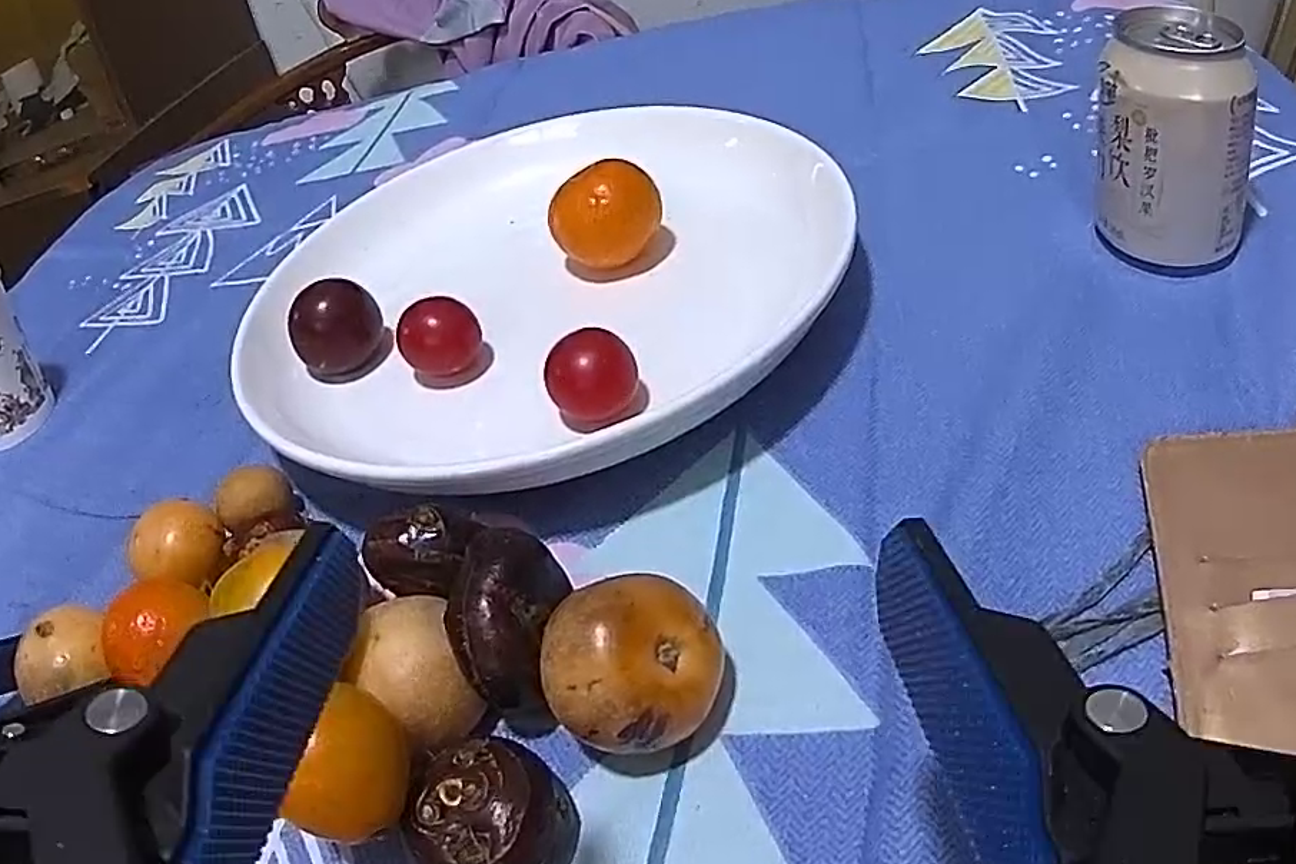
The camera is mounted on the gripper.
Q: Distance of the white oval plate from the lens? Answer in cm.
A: 37.7
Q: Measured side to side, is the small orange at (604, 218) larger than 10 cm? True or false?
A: False
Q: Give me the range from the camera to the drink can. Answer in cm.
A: 25.4
